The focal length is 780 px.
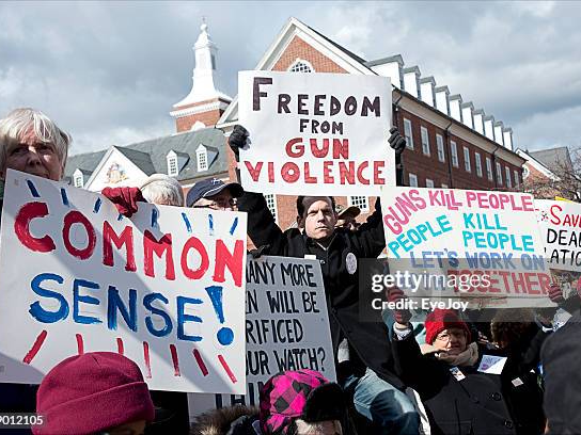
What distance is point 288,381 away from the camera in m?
3.55

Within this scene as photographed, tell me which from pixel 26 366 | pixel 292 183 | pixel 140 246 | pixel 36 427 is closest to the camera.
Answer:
pixel 36 427

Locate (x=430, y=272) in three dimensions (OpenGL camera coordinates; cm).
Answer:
(94, -37, -522)

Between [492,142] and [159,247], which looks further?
[492,142]

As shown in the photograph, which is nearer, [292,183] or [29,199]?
[29,199]

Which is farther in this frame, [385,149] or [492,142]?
[492,142]

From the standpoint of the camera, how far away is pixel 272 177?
195 inches

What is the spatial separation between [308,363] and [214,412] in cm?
110

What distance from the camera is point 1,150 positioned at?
3267mm

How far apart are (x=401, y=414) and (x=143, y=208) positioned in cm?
183

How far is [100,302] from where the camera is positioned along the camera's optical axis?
10.8ft

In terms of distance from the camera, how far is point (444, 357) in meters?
4.99

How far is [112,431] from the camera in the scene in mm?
2239

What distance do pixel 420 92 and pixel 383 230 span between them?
4412 cm

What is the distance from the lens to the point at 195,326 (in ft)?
11.7

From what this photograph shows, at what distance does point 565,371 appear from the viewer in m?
1.44

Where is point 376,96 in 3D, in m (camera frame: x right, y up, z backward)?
(0.59, 0.83, -5.35)

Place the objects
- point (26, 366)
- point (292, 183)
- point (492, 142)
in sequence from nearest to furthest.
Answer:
point (26, 366) < point (292, 183) < point (492, 142)

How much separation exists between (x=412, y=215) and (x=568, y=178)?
1890cm

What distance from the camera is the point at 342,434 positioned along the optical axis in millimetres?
3589

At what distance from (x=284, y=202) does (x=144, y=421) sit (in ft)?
121

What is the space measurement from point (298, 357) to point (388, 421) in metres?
0.60

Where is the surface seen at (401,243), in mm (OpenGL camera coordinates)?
(722, -171, -5120)
